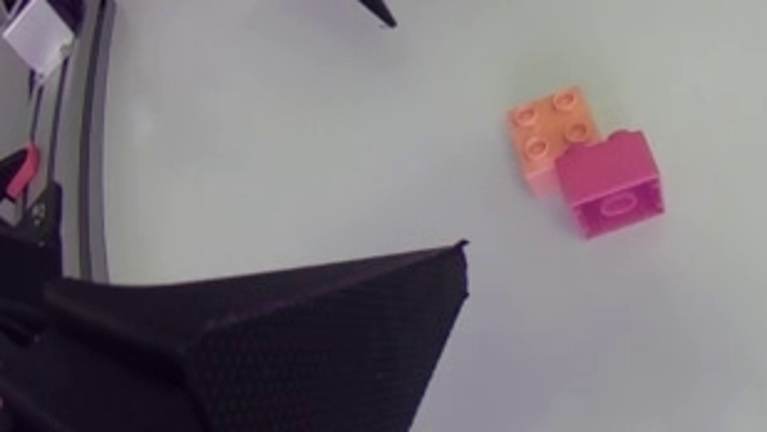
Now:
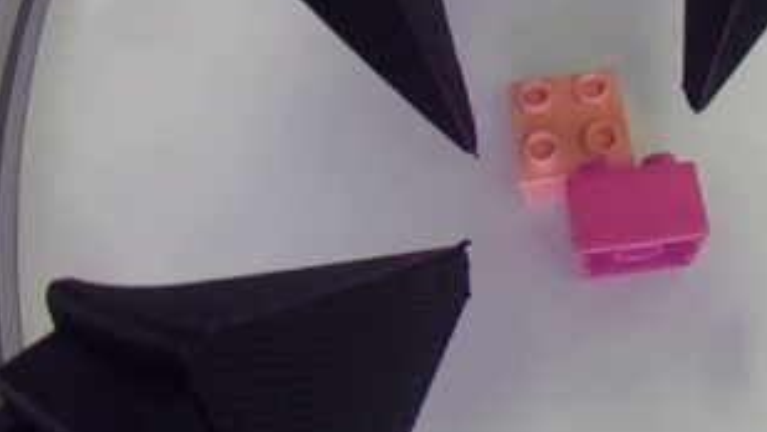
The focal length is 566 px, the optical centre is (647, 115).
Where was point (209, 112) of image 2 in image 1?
[271, 186]
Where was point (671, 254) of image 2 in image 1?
[644, 202]
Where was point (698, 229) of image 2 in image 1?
[653, 172]
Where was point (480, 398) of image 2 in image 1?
[522, 344]
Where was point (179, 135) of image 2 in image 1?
[248, 208]
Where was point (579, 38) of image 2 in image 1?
[552, 70]
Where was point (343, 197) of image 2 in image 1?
[394, 221]
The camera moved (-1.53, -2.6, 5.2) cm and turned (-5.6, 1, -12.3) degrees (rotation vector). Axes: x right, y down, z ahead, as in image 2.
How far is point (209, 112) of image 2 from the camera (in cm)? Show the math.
Same point in image 1: (271, 186)
Lens distortion: too large to triangulate
Depth ≈ 16.6 cm
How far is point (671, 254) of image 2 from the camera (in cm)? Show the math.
Same point in image 1: (644, 202)
Lens distortion: small
Corrected for the turn = (644, 202) rotated by (5.6, -1, 12.3) degrees = (622, 143)
Shift in y = 143 - 254 = -111 px
Pixels from centre = 143 - 115 = 28 px
Depth = (focal length · move down - pixels from centre · move ahead) / shift = (566 · (-2.6) - 28 · 5.2) / (-111) = (-1471.6 - 145.6) / (-111) = -1617.2 / (-111) = 14.6 cm
